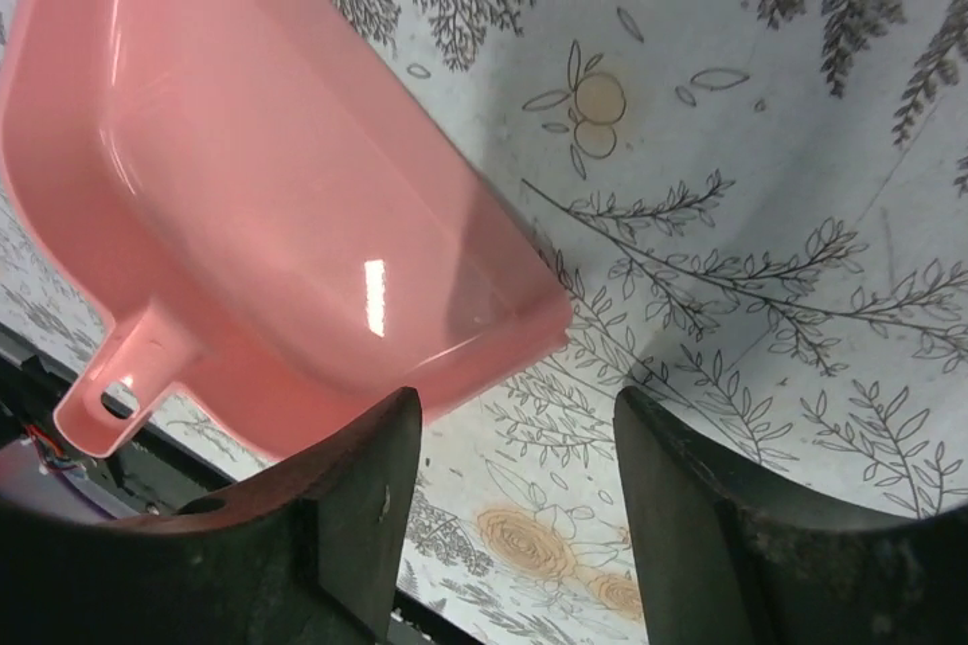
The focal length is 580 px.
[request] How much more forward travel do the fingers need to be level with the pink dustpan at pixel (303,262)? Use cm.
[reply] 4.7 cm
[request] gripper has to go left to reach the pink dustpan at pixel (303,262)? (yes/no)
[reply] yes
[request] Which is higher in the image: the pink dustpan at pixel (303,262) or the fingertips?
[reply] the pink dustpan at pixel (303,262)
